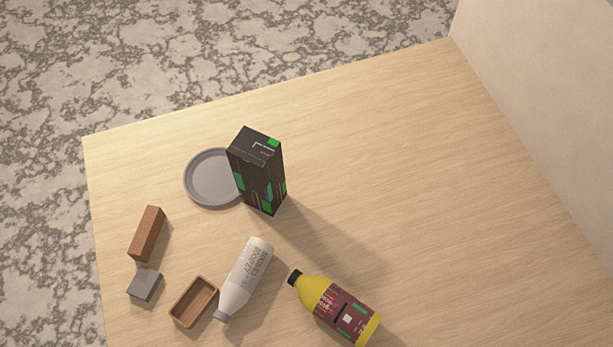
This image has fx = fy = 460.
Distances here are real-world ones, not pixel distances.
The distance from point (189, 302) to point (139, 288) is 9cm.
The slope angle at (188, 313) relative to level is 0°.
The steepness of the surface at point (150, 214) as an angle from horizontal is 0°.
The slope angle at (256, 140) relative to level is 0°.
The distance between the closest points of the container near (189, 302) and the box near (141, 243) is 10cm.
